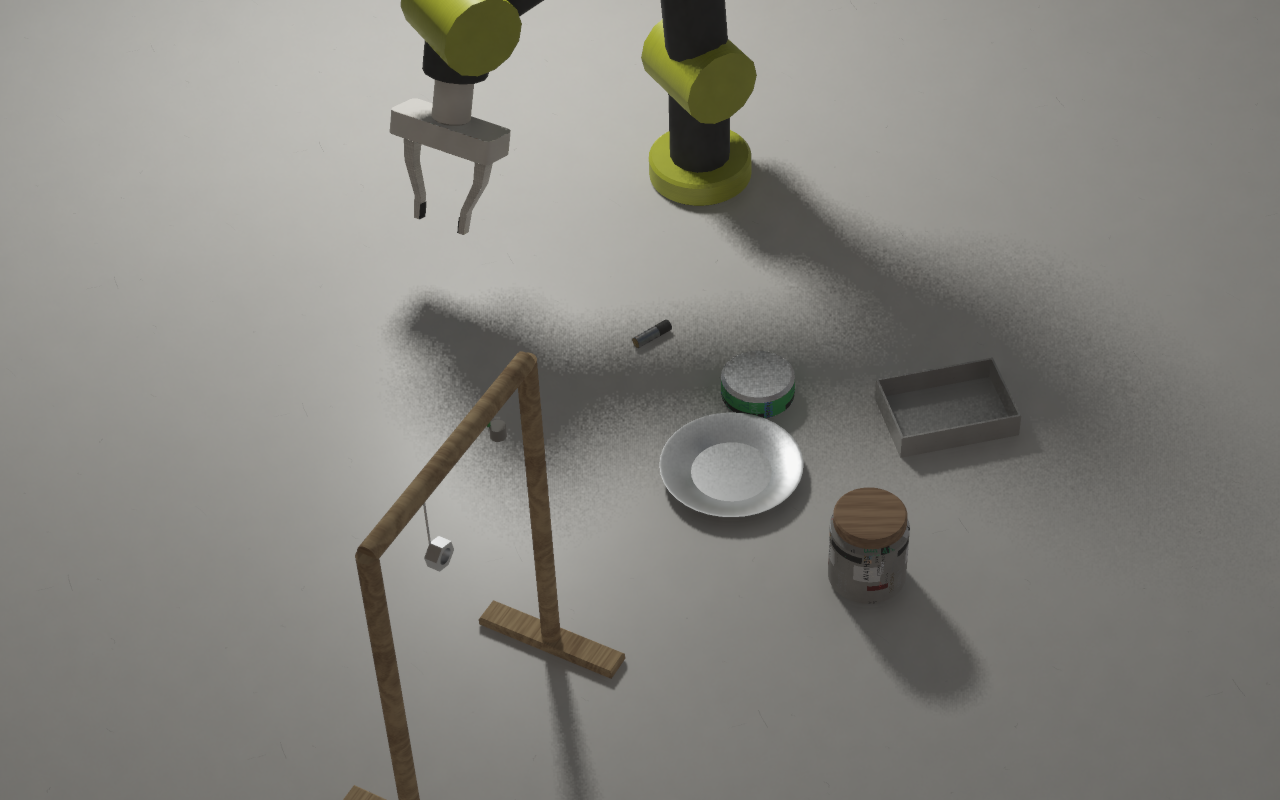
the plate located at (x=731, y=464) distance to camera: 8.5 ft
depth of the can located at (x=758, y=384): 8.6 ft
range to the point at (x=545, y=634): 7.9 ft
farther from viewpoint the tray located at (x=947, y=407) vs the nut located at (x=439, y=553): The tray
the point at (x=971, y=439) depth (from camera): 8.5 ft
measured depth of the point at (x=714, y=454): 8.5 ft
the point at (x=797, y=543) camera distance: 8.2 ft
